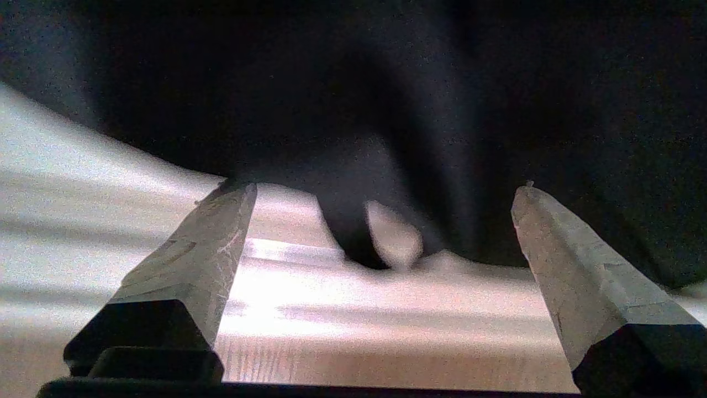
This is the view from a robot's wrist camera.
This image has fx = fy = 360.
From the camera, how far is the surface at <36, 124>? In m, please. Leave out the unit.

0.158

